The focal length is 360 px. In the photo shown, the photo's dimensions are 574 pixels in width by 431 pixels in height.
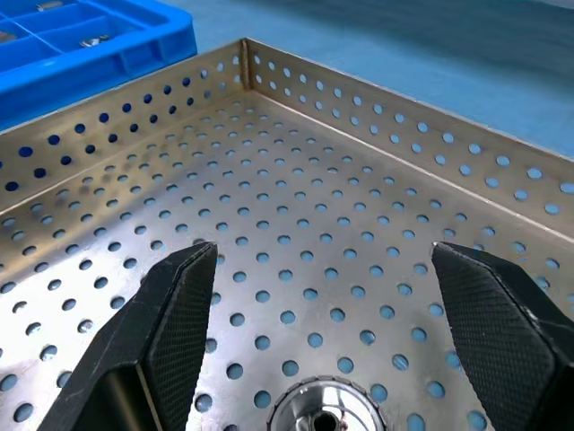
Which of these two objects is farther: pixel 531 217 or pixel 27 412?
pixel 531 217

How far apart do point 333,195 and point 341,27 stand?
23.7cm

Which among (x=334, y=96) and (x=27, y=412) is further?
(x=334, y=96)

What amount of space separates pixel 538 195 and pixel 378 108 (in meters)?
0.096

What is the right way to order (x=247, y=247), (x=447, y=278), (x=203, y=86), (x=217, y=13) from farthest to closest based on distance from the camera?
(x=217, y=13), (x=203, y=86), (x=247, y=247), (x=447, y=278)

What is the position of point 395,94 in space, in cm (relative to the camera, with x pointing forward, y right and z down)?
(19.9, 6.5, -7.0)

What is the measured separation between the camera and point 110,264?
0.167 m

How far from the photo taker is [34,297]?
0.509ft

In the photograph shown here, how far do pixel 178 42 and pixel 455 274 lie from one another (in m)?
0.219

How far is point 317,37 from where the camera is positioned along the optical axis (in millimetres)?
332

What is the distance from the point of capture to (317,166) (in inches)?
8.29

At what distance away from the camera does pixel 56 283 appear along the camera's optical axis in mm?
162

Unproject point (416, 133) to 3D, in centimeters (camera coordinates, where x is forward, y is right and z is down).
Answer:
(20.1, 7.7, -4.9)

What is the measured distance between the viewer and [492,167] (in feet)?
0.596

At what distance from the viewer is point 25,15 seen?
11.50 inches

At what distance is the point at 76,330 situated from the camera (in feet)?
0.473

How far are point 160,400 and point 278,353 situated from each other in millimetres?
80

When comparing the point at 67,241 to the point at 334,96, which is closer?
the point at 67,241

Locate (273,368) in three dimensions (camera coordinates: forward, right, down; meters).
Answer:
(0.132, -0.003, 0.056)

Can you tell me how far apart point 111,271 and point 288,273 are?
82 mm

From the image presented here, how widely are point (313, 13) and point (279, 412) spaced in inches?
15.40

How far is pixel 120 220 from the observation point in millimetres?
186

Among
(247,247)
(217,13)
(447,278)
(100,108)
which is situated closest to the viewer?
(447,278)
